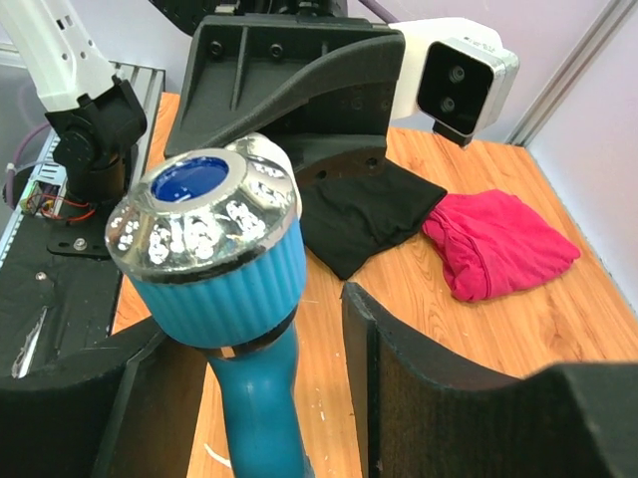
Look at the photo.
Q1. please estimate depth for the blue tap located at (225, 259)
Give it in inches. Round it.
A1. 3

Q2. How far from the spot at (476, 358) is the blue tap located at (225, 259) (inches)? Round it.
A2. 20

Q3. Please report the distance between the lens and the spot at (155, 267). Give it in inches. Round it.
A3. 3

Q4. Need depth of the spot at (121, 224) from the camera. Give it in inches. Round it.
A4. 3

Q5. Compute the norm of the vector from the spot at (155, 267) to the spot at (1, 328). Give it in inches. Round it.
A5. 17

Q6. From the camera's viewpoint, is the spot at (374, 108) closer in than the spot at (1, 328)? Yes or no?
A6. Yes.

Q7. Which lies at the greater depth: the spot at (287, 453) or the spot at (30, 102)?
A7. spot at (30, 102)

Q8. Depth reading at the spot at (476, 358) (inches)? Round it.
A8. 20

